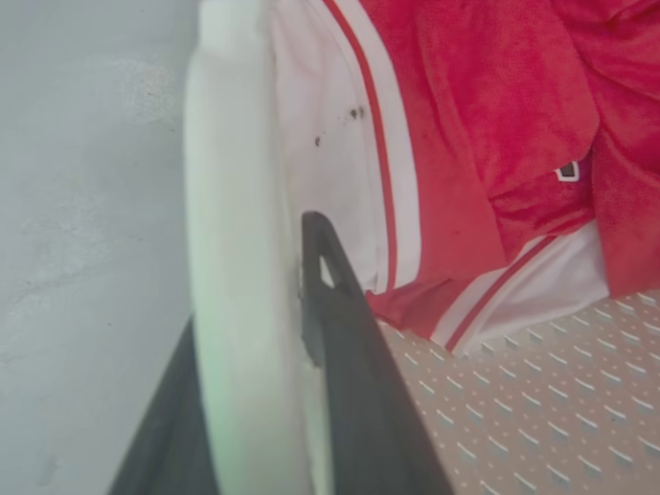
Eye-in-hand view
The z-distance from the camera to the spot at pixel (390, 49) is 195 mm.
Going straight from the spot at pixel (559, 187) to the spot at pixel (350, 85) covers 106 mm.
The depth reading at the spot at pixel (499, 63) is 177 mm.
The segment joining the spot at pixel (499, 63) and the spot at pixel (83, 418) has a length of 260 mm.
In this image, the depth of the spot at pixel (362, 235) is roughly 209 mm.
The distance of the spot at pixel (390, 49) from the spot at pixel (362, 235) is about 81 mm.
